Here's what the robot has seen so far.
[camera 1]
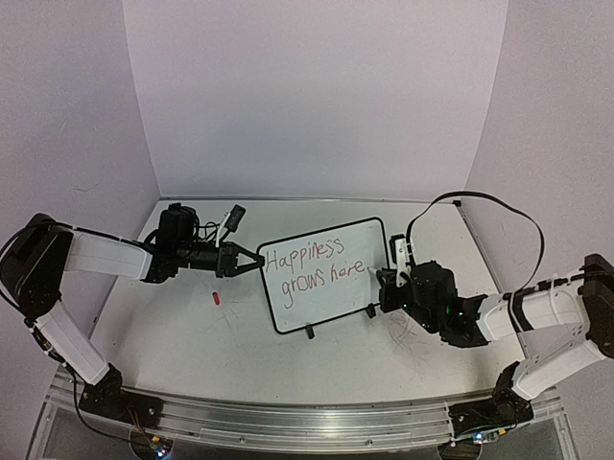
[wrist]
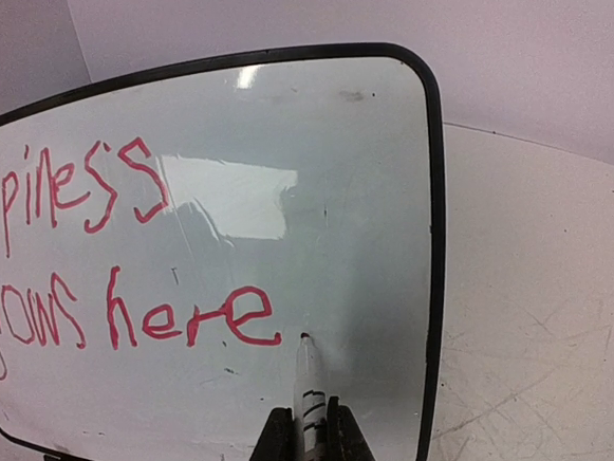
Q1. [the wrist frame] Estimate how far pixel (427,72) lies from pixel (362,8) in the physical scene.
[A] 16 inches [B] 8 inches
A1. A

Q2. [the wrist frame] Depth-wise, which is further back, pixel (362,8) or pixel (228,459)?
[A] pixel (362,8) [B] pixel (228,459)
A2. A

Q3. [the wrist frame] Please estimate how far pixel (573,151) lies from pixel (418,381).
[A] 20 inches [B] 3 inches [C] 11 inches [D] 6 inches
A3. A

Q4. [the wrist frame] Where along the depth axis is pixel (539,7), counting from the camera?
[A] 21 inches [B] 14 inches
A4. B

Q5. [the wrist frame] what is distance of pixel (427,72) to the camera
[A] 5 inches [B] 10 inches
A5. A

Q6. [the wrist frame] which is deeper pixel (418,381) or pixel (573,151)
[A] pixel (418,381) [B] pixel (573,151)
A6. B

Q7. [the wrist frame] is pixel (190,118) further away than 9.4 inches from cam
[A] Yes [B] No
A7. B

